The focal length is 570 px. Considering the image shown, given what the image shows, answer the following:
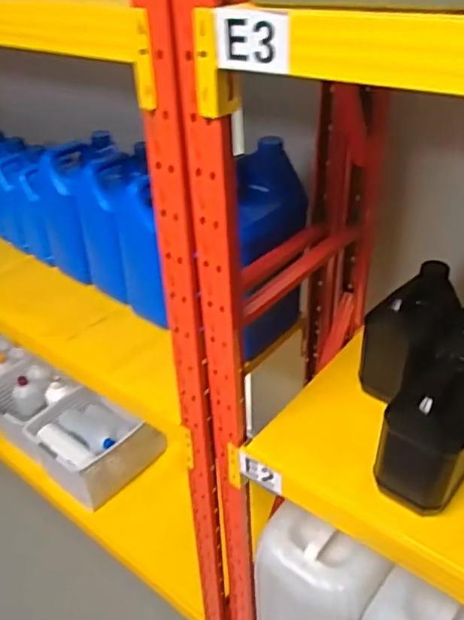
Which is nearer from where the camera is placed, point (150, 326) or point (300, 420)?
point (300, 420)

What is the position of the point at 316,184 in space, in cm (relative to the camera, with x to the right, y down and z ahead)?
(15.0, -22.1, 102.2)

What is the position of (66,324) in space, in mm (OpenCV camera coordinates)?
(-344, 31, 1170)

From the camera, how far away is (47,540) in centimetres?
226.8

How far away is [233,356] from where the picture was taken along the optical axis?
797mm

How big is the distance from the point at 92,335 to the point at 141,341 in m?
0.112

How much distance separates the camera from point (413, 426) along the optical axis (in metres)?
0.699

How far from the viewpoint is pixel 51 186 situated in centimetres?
117.8

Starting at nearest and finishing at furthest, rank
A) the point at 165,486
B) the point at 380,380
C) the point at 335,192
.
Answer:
the point at 380,380 < the point at 335,192 < the point at 165,486

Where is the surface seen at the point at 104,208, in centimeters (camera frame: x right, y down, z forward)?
(-25.1, -19.8, 111.6)

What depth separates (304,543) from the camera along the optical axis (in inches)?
41.18

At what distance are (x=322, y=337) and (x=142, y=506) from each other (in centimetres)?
91.0

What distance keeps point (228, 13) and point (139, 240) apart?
0.600 metres

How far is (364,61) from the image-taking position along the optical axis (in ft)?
1.651

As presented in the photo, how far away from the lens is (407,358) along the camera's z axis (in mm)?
876

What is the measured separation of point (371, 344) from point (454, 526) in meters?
0.293

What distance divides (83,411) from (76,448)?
209 mm

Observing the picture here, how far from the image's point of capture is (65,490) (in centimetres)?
167.7

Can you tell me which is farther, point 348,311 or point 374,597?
point 348,311

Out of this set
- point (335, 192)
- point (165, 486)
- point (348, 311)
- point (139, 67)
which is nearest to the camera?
point (139, 67)

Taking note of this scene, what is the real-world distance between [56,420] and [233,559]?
795mm

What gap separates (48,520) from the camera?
7.541 feet

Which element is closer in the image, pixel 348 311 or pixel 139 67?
pixel 139 67
